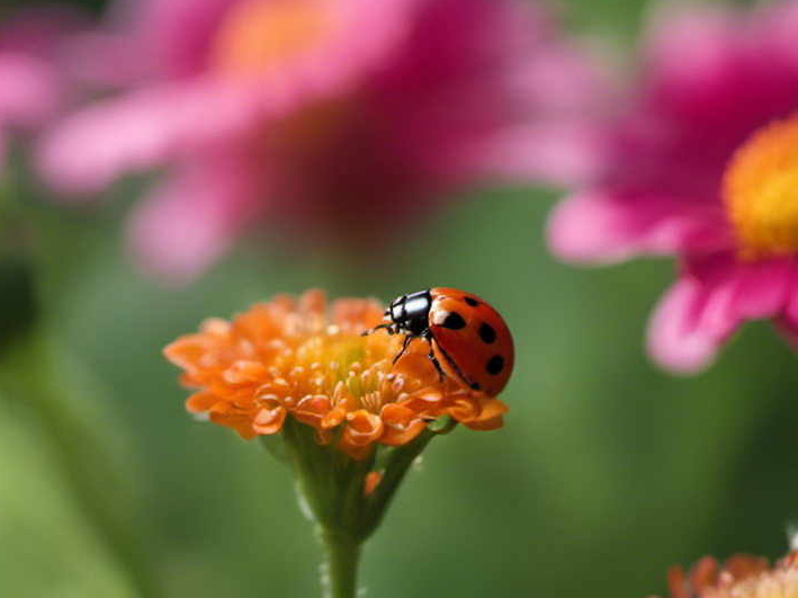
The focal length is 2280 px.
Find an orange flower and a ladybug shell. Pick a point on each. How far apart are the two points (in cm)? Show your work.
Orange flower: pixel (321, 374), depth ≈ 12.4 cm
Ladybug shell: pixel (471, 339), depth ≈ 12.9 cm
Difference in the image plane ≈ 0.9 cm
Depth difference = 12.9 − 12.4 = 0.5 cm
Straight-line distance = √(difference in the image plane² + depth difference²) = √(0.9² + 0.5²) = 1.0 cm
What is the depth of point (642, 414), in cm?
21.5
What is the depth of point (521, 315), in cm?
23.2
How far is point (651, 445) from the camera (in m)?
0.213
